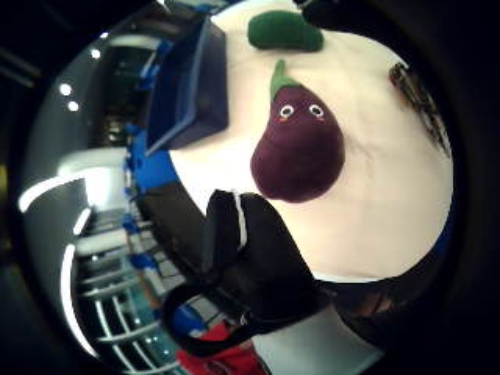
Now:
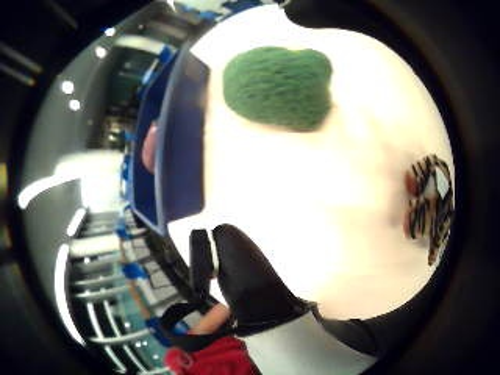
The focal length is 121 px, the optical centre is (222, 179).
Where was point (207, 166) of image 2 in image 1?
[228, 91]
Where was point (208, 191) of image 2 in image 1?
[232, 110]
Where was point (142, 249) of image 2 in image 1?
[150, 240]
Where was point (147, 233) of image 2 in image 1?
[154, 226]
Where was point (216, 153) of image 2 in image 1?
[237, 79]
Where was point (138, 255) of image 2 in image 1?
[146, 247]
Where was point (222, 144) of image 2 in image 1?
[242, 71]
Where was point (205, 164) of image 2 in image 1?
[227, 91]
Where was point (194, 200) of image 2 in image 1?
[219, 115]
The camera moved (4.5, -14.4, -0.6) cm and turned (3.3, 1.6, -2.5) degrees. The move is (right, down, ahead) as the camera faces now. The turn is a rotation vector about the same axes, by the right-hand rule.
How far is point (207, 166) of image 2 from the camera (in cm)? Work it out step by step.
In image 1: (228, 91)
Lens distortion: too large to triangulate
Depth ~ 23.3 cm
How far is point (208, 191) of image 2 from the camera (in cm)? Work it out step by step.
In image 1: (232, 110)
Lens distortion: too large to triangulate
Depth ~ 22.9 cm
